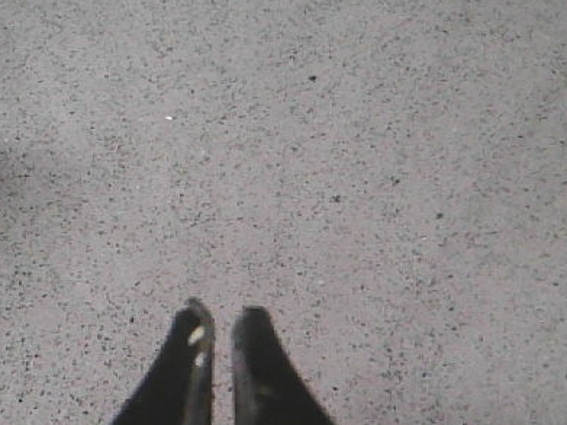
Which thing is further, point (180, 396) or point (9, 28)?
point (9, 28)

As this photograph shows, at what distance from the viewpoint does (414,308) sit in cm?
40.2

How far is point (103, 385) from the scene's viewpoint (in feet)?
1.214

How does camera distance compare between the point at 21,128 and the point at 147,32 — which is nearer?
the point at 21,128

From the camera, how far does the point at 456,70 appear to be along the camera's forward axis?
47.8cm

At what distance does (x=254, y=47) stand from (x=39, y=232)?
7.47 inches

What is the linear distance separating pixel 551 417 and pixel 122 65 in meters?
0.325

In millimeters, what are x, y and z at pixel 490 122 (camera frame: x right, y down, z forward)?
(130, -57, 461)

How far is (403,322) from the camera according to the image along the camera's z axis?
0.398 metres

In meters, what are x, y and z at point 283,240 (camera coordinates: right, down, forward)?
(0.000, 0.016, 0.415)

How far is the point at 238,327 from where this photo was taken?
10.4 cm

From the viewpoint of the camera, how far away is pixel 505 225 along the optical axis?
16.86 inches

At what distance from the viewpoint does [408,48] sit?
48.5 cm

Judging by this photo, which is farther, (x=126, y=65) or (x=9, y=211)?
(x=126, y=65)

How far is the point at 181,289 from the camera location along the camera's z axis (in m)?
0.397

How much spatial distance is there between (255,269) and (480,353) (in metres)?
0.126

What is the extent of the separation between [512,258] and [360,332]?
0.325 ft

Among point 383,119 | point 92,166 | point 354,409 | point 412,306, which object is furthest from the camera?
point 383,119

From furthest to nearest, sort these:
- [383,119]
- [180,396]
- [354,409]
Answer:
1. [383,119]
2. [354,409]
3. [180,396]

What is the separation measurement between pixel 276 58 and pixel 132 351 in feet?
0.710

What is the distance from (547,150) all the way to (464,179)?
0.057 meters

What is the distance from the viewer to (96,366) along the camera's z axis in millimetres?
374

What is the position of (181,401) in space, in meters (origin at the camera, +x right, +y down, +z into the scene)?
(-0.012, 0.022, 0.084)
